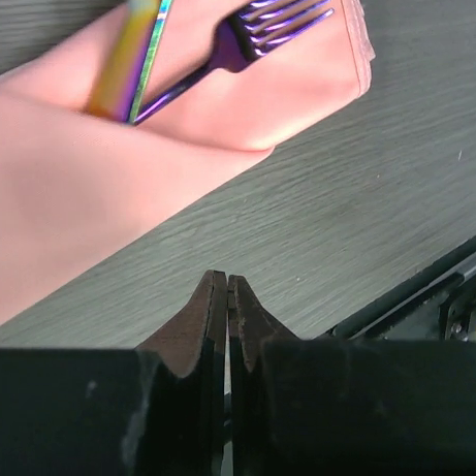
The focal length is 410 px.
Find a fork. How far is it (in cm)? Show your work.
Pixel: (278, 17)
Edge pixels: (216, 30), (241, 70)
Span in pixels = √((241 - 216)² + (70 - 30)²) = 47 px
Physical span ≈ 2.1 cm
Depth = focal length × physical span / span in pixels = 410 × 2.1 / 47 = 18.3 cm
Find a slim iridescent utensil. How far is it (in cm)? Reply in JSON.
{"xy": [115, 99], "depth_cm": 14.7}
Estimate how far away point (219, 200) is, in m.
0.211
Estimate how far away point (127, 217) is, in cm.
16.7
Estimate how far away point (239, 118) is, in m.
0.189
